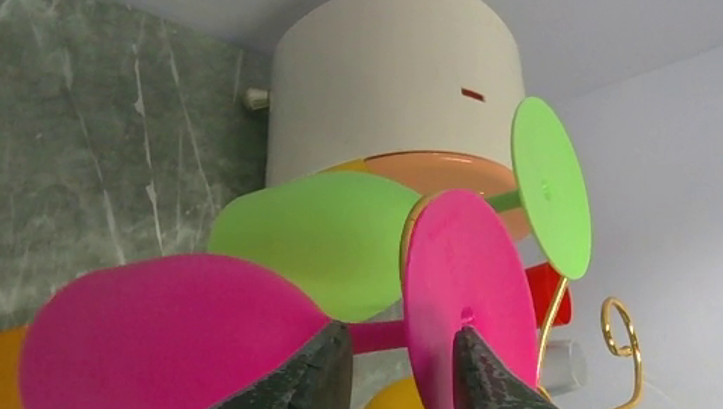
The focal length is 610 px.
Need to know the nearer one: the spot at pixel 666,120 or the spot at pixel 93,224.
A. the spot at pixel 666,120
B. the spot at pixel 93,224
B
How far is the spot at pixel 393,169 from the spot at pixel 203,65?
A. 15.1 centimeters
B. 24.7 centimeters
B
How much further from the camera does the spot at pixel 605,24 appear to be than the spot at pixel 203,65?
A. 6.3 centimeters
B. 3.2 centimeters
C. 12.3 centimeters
C
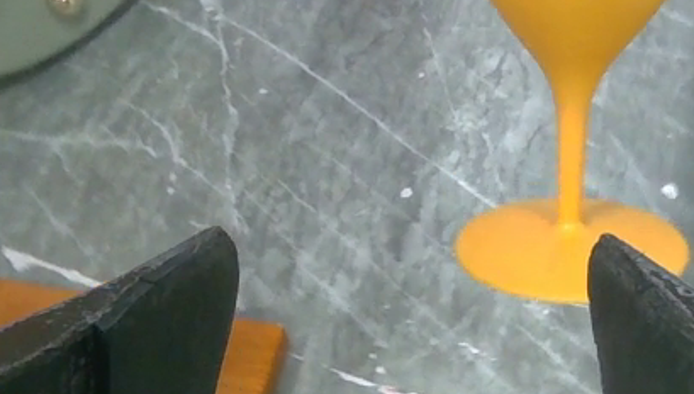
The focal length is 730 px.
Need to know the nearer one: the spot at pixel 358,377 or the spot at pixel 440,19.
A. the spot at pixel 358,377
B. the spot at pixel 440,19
A
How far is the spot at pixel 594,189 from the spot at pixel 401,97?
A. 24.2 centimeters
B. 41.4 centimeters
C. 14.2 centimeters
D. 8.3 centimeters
C
